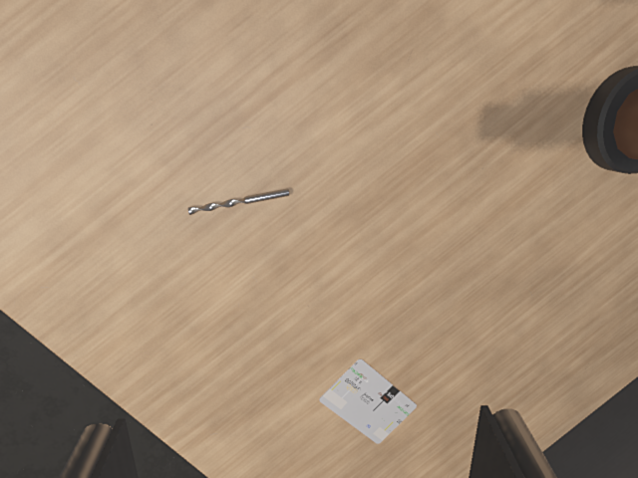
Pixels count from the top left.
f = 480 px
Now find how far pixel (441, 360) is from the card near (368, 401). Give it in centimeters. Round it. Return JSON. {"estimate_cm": 8}
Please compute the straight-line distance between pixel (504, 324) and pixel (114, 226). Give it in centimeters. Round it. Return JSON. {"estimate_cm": 36}
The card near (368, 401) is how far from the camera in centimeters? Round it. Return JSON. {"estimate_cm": 45}
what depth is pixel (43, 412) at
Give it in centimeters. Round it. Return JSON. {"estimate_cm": 124}
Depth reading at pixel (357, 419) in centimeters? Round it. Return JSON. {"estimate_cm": 45}
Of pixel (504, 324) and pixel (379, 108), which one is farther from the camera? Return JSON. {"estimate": "pixel (504, 324)"}
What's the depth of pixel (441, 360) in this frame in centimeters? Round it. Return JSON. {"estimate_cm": 45}
